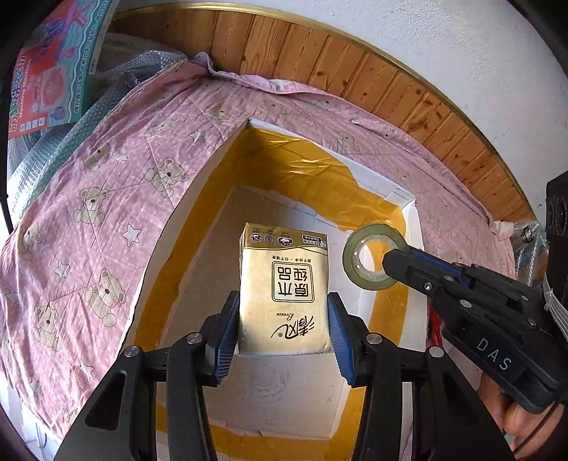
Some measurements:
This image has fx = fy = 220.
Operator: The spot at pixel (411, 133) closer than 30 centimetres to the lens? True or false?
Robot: false
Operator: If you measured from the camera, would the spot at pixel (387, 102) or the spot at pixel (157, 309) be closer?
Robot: the spot at pixel (157, 309)
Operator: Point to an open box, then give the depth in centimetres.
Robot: (199, 199), 18 centimetres
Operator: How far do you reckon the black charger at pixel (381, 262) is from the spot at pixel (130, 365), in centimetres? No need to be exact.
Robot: I can't spot any black charger.
